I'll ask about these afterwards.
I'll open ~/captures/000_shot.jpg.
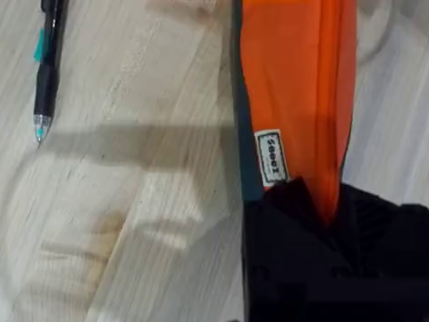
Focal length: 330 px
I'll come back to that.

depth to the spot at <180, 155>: 25 cm
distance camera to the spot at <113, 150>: 24 cm
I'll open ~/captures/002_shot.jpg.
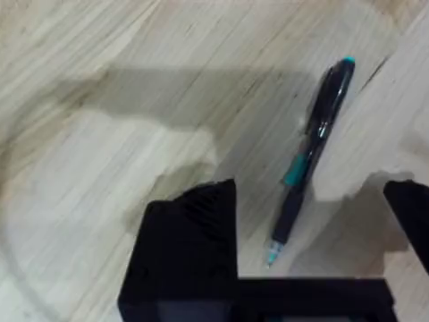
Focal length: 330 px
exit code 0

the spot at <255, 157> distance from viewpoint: 21 cm
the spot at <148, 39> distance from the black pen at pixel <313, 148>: 13 cm
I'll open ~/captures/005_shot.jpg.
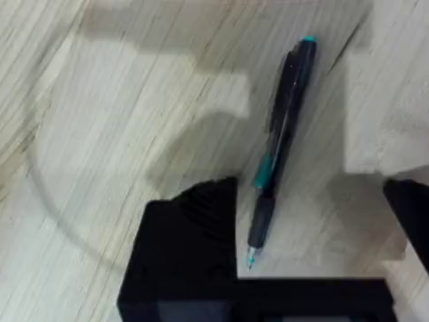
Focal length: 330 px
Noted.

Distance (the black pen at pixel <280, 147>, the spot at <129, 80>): 10 cm
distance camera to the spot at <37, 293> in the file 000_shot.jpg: 23 cm
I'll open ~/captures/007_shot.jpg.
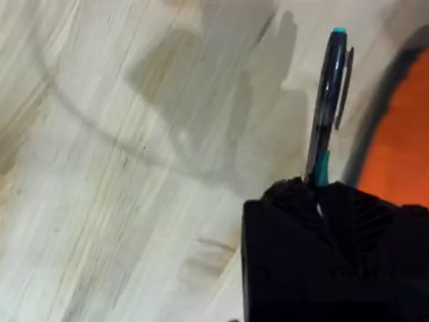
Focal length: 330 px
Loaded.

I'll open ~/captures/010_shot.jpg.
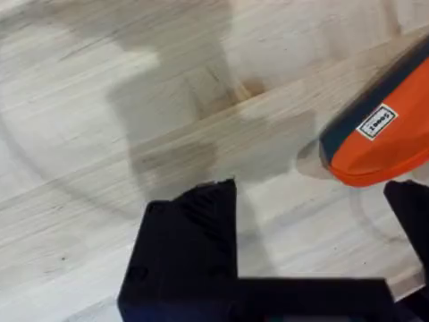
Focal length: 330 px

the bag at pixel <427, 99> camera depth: 30 cm
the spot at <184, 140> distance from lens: 32 cm
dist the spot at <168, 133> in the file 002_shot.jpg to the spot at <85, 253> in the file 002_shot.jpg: 9 cm
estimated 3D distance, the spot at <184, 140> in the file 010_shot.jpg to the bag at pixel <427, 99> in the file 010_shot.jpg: 24 cm
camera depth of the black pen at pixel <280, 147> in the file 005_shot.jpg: 19 cm
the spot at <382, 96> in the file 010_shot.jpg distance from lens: 33 cm
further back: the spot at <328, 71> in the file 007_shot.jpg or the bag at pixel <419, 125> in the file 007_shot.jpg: the bag at pixel <419, 125> in the file 007_shot.jpg
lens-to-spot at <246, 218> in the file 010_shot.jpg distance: 36 cm
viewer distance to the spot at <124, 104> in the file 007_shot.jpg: 29 cm
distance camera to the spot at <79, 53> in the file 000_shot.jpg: 24 cm
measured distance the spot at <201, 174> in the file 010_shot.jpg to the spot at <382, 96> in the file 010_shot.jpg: 21 cm
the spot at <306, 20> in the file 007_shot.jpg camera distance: 28 cm
